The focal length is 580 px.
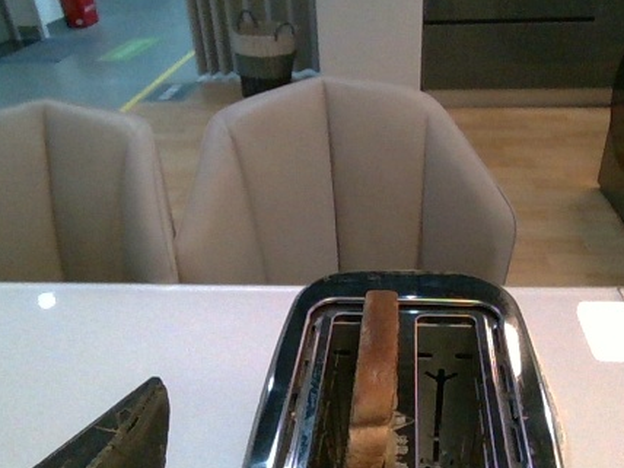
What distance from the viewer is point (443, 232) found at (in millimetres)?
866

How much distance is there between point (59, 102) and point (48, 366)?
0.438 meters

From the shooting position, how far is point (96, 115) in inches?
34.03

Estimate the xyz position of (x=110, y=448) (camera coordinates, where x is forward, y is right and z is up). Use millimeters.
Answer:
(80, -28, -30)

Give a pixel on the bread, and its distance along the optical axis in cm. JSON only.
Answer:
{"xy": [371, 397], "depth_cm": 26.6}

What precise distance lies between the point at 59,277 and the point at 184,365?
0.398m

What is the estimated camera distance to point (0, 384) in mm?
616

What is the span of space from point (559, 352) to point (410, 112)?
0.428m

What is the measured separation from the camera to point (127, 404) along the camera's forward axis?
9.0cm

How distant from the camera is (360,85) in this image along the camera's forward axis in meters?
0.892

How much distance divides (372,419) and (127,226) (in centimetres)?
62.7

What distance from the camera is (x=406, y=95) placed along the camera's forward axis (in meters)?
0.883

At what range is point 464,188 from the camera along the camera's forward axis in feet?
2.754

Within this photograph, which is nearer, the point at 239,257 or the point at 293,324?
the point at 293,324

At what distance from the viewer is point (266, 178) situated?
866 millimetres

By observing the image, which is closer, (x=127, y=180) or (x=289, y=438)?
(x=289, y=438)

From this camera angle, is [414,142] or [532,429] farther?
[414,142]

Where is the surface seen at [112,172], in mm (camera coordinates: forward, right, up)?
(840, -276, 84)
